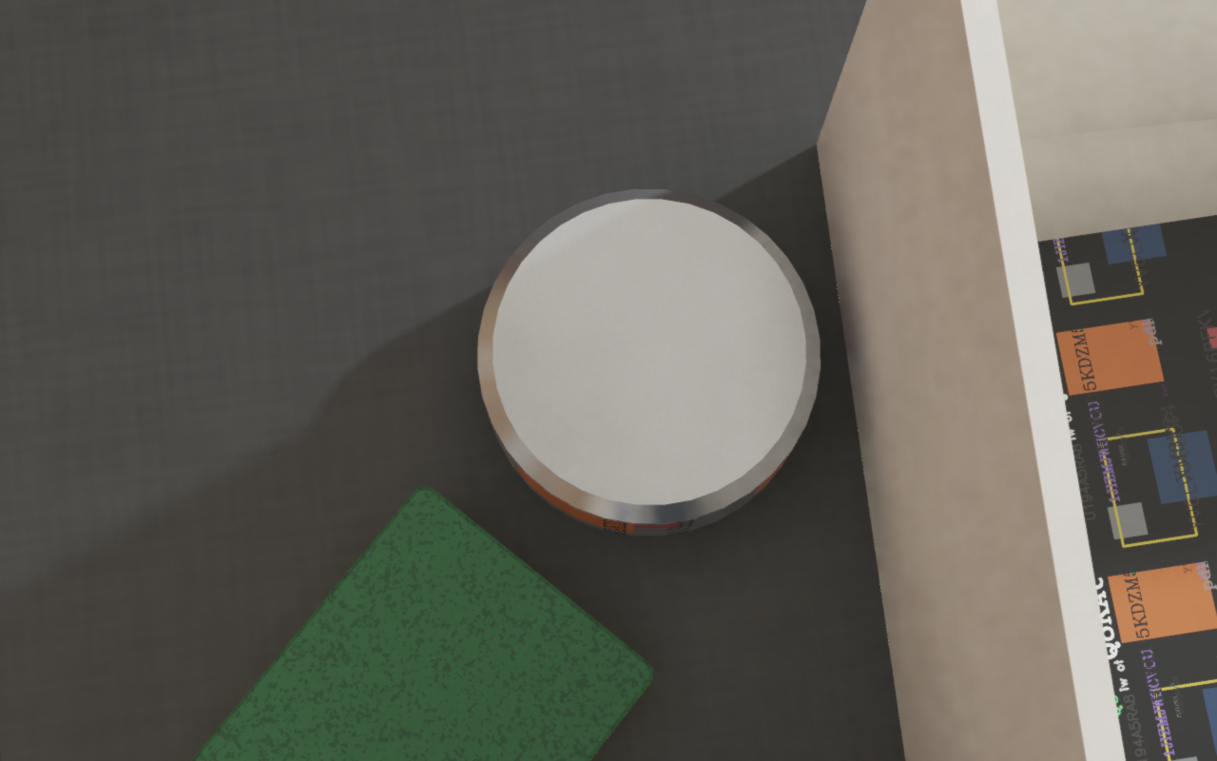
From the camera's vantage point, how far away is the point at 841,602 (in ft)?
1.457

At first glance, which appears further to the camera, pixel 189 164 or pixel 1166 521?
pixel 189 164

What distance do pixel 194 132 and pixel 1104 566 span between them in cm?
26.6

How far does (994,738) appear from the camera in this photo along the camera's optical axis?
332 mm

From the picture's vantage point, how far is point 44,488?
17.73 inches

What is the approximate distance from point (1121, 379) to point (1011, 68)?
85 millimetres

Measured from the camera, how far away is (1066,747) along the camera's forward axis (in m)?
0.281

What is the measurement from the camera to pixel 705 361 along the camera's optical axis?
421 millimetres

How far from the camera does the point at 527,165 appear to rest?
18.44 inches

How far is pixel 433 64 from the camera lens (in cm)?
47.4

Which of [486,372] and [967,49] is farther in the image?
[486,372]

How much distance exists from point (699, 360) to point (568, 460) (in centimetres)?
4.1

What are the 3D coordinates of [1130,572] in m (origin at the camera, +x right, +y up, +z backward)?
(0.129, -0.047, -0.427)

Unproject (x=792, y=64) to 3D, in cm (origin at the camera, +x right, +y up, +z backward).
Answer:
(5.1, 8.7, -47.4)

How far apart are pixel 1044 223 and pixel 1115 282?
0.097 feet

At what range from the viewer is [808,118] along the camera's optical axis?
1.545 ft

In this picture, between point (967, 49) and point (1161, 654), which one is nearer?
point (967, 49)

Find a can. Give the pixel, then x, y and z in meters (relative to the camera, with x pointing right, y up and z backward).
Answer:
(648, 361), at (0.010, 0.005, -0.421)
